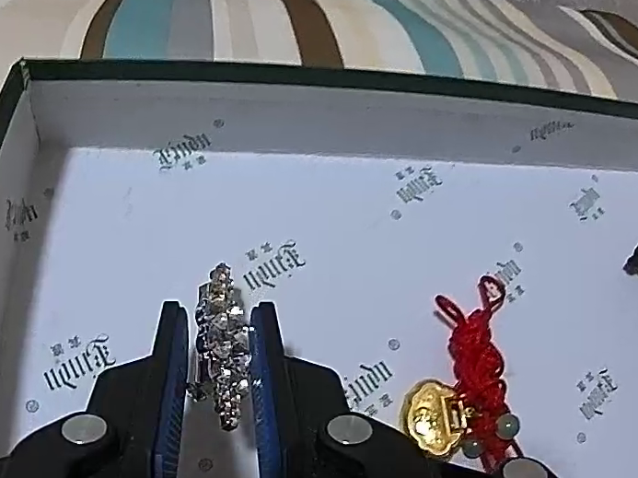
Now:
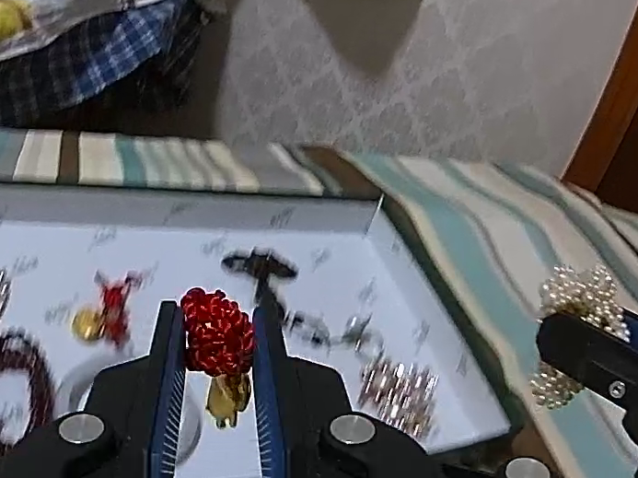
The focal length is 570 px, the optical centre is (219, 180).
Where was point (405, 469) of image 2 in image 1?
on the gripper
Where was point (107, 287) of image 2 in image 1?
[451, 314]
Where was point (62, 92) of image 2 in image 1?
out of view
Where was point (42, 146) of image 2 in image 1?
out of view
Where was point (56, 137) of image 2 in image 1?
out of view
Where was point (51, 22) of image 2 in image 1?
out of view
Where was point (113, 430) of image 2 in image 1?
on the gripper
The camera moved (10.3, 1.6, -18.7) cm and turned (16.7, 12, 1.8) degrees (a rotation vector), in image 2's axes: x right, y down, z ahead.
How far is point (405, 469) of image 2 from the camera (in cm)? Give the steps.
Same point in image 1: it moves with the camera, so can't triangulate
Estimated depth ~ 6.6 cm
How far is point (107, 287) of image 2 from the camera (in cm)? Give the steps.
Same point in image 1: (451, 314)
Lens distortion: too large to triangulate
Estimated depth ~ 32.8 cm
